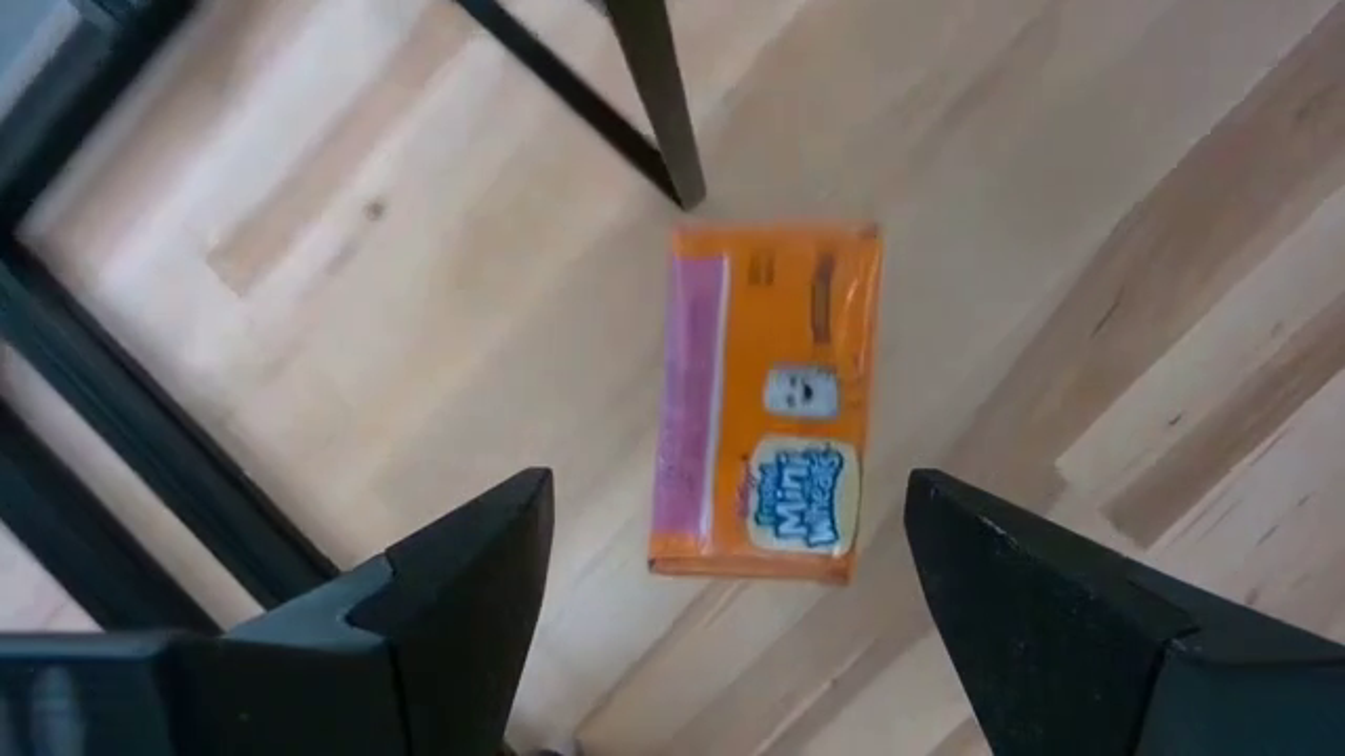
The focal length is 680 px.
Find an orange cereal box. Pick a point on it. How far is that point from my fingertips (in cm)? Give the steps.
Where the fingertips would meet: pixel (740, 502), depth ≈ 11.0 cm
Orange cereal box: pixel (768, 400), depth ≈ 12.9 cm
Forward = object depth − fingertip depth = 12.9 − 11.0 = 1.9 cm
Right of the fingertips ≈ 0.7 cm
Down from the fingertips ≈ -1.6 cm
Straight-line distance = √(forward² + right² + down²) = √(1.9² + 0.7² + (-1.6)²) = 2.6 cm
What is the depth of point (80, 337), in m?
0.272
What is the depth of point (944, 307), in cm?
24.5
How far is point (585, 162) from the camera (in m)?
0.257
